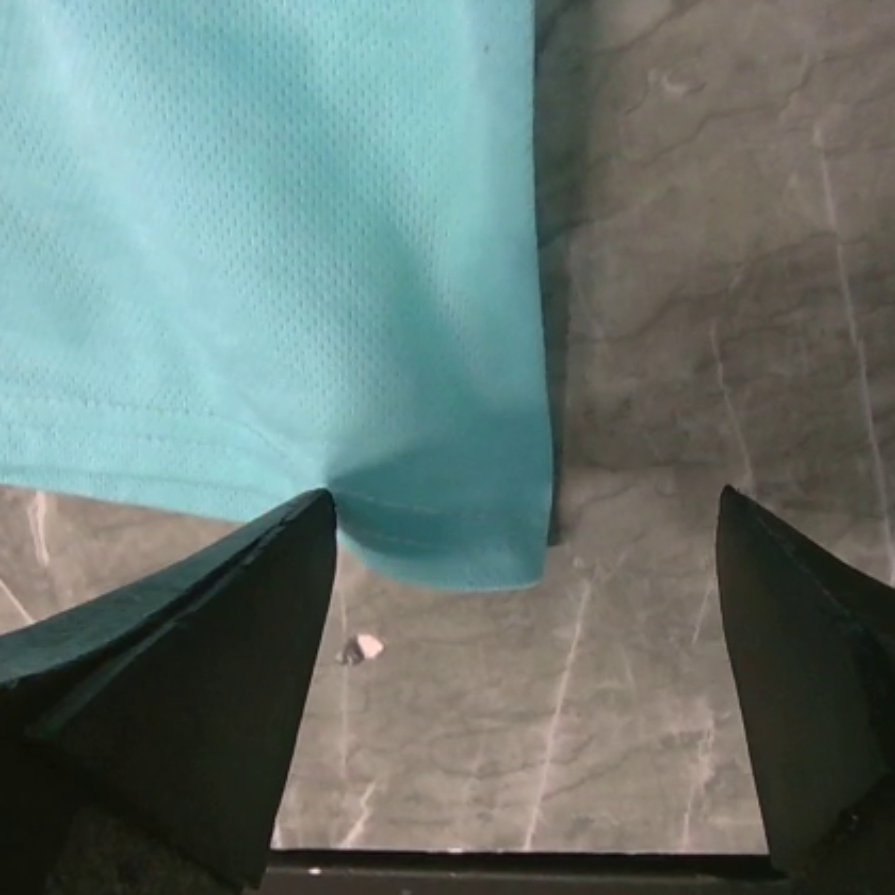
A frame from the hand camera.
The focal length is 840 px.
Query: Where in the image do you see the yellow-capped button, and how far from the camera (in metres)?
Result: I can't find the yellow-capped button in this picture.
